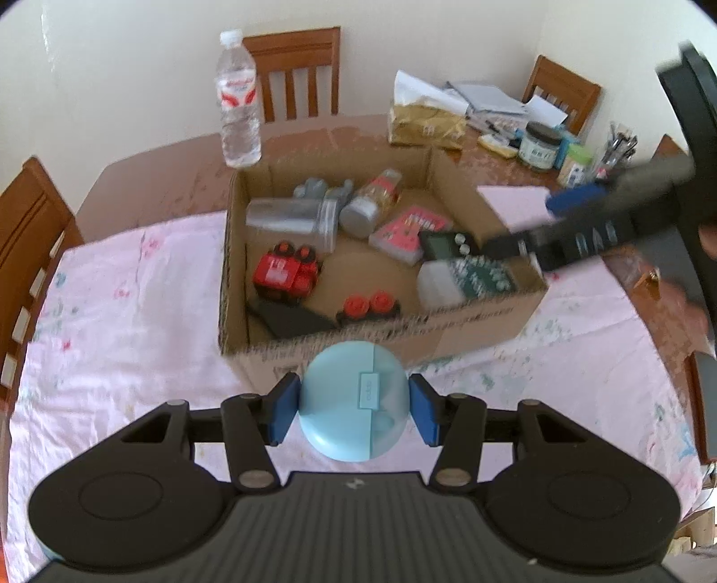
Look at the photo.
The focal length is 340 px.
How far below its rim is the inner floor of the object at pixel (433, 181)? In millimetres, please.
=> 61
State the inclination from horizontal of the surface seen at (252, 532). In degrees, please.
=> 43
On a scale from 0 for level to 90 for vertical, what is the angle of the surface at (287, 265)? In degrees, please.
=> 8
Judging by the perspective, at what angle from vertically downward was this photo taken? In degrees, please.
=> 40
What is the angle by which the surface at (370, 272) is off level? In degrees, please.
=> 3
